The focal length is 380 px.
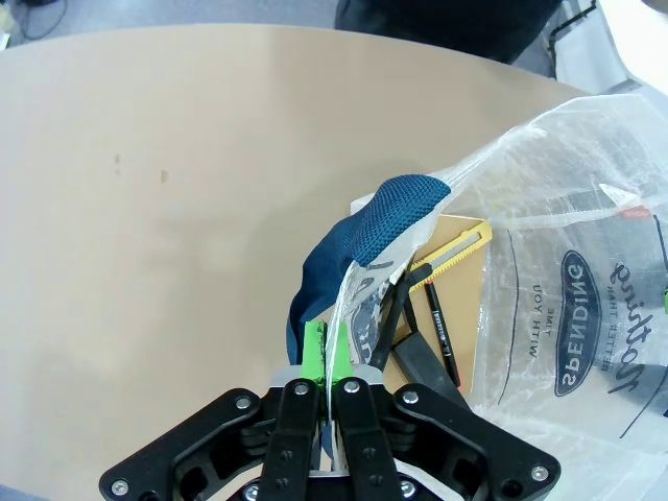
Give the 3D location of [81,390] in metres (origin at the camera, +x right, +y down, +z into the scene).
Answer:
(-0.279, 0.150, 0.336)

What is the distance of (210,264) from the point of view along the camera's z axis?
0.369 metres

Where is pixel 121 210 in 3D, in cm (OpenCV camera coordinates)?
(-22.0, -4.7, 35.0)

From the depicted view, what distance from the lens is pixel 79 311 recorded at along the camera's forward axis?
33.8cm

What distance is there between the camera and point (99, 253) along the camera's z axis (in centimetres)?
34.4

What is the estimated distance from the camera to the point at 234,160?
0.374 metres

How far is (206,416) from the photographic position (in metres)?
0.095

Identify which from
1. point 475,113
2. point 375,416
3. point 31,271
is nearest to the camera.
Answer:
point 375,416

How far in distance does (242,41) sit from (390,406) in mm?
414

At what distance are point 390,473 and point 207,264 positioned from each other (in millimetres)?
329

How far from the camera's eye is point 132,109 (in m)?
0.351

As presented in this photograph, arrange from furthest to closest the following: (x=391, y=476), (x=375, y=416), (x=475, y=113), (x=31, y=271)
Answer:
(x=475, y=113), (x=31, y=271), (x=375, y=416), (x=391, y=476)

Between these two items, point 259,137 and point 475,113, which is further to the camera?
point 475,113

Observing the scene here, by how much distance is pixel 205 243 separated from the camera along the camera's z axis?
368mm

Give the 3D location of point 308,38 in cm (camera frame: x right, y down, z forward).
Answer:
(-2.9, -25.4, 39.1)

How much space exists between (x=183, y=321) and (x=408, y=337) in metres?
0.227

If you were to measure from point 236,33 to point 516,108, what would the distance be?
0.371m

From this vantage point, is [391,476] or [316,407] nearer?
[391,476]

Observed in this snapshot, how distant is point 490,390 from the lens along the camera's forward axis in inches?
15.48

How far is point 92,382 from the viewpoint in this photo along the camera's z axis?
0.339m

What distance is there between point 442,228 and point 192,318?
0.287 m

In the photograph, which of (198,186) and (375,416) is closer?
(375,416)

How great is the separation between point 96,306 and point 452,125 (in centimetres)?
45.4
